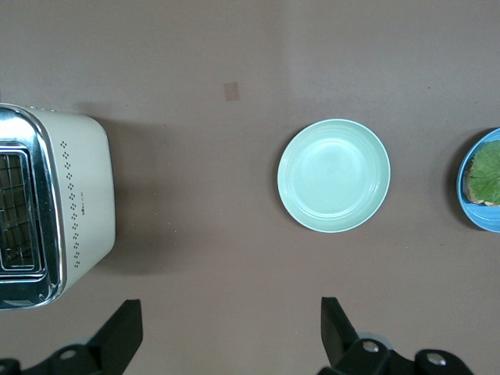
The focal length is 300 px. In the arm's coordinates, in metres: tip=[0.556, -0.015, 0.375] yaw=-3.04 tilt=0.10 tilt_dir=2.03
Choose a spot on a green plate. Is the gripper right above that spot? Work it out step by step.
Green plate: pixel (333, 169)
Where the gripper would land: (238, 186)
Error right in the picture ~ 0.170 m
Error up in the picture ~ 0.026 m
Picture right, in the arm's axes = (cos(yaw), sin(yaw)) = (cos(-3.04), sin(-3.04)) = (-0.995, -0.101)
Picture up, in the arm's axes = (-sin(yaw), cos(yaw)) = (0.101, -0.995)
Move = error right * picture right + error up * picture up = 0.170 * (-0.995, -0.101) + 0.026 * (0.101, -0.995) = (-0.167, -0.043) m
Target = tip + move = (0.556, -0.015) + (-0.167, -0.043) = (0.389, -0.058) m
Distance to move = sqrt((-0.167)**2 + (-0.043)**2) = 0.172 m
Lined up (within 0.02 m)? 0.172 >= 0.02, so no
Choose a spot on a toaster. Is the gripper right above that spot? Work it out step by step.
Toaster: pixel (56, 176)
Where the gripper would land: (238, 186)
Error right in the picture ~ -0.212 m
Error up in the picture ~ 0.048 m
Picture right, in the arm's axes = (cos(yaw), sin(yaw)) = (cos(-3.04), sin(-3.04)) = (-0.995, -0.101)
Picture up, in the arm's axes = (-sin(yaw), cos(yaw)) = (0.101, -0.995)
Move = error right * picture right + error up * picture up = -0.212 * (-0.995, -0.101) + 0.048 * (0.101, -0.995) = (0.216, -0.026) m
Target = tip + move = (0.556, -0.015) + (0.216, -0.026) = (0.772, -0.041) m
Distance to move = sqrt(0.216**2 + (-0.026)**2) = 0.218 m
Lined up (within 0.02 m)? 0.218 >= 0.02, so no
